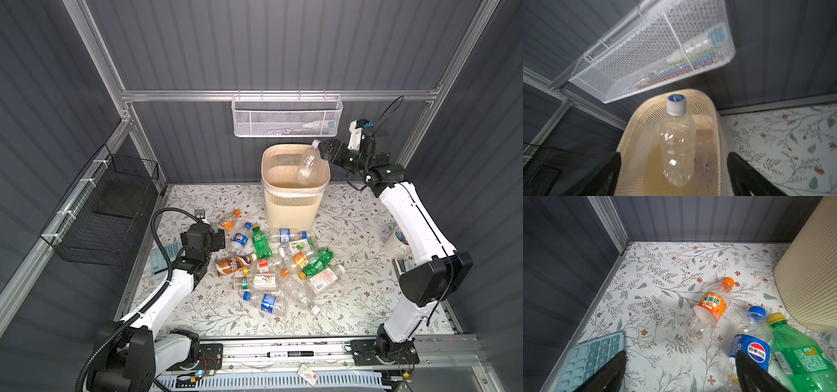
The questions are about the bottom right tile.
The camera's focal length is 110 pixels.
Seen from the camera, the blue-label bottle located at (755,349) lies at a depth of 17.4 cm.
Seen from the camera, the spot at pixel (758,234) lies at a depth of 41.5 cm.
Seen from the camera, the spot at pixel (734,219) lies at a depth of 38.4 cm.
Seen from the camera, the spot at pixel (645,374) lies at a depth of 21.7 cm.
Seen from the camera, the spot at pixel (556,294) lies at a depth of 27.6 cm.
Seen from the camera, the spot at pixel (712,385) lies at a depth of 20.1 cm.
